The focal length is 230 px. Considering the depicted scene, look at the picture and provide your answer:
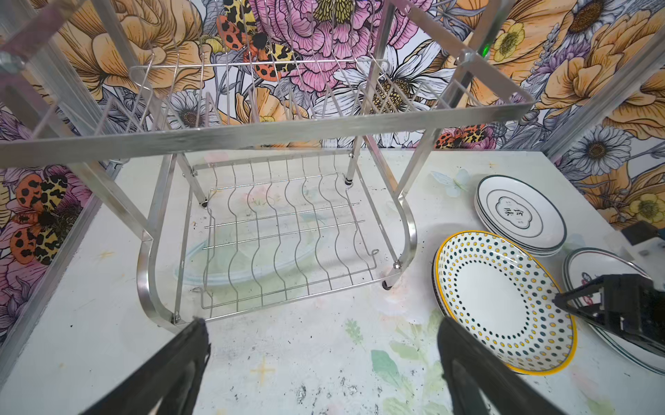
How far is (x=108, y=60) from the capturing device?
43.1 cm

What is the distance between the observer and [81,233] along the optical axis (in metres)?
0.42

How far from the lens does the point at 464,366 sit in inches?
3.23

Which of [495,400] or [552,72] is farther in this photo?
[552,72]

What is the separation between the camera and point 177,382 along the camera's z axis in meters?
0.08

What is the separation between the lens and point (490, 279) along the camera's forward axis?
0.43 metres

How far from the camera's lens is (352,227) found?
47.2 centimetres

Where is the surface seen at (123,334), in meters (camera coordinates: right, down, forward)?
(-0.283, 0.178, 0.329)

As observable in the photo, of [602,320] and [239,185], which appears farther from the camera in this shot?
[239,185]

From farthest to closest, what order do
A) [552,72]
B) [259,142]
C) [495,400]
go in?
[552,72], [259,142], [495,400]

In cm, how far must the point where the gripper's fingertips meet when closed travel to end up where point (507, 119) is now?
16.3

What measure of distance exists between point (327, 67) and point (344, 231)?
1.036 feet

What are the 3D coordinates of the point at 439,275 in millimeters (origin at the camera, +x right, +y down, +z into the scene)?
(200, 123, 406)

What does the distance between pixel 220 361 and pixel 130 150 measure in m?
0.30

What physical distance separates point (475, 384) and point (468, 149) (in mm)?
730

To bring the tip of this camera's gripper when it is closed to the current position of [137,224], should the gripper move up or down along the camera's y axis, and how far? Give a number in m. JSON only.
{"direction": "up", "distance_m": 0.028}

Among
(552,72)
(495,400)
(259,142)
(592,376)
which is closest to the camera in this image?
(495,400)

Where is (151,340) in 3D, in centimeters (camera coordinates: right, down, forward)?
(-24.2, 18.5, 32.8)

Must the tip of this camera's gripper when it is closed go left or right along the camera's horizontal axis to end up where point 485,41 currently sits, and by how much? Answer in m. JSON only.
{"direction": "right", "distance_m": 0.124}

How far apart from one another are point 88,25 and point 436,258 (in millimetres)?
692

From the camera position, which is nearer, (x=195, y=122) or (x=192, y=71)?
(x=192, y=71)

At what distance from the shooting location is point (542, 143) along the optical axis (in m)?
0.71

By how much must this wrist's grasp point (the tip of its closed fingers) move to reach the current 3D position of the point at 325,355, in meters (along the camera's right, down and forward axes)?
(0.003, 0.160, 0.245)

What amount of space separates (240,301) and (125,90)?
45.9cm

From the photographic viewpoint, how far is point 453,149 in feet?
2.21

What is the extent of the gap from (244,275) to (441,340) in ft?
1.16

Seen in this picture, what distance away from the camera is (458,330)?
0.09 m
